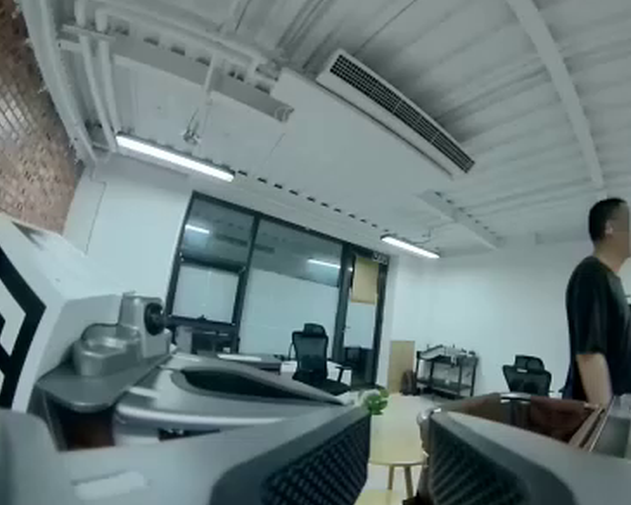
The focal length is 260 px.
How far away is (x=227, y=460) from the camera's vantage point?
66 millimetres

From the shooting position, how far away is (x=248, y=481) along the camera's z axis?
60 millimetres

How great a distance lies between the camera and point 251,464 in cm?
6.6

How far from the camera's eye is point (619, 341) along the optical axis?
403 millimetres

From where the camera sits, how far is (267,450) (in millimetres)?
72

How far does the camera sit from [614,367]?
40.2 cm

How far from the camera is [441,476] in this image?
0.068m
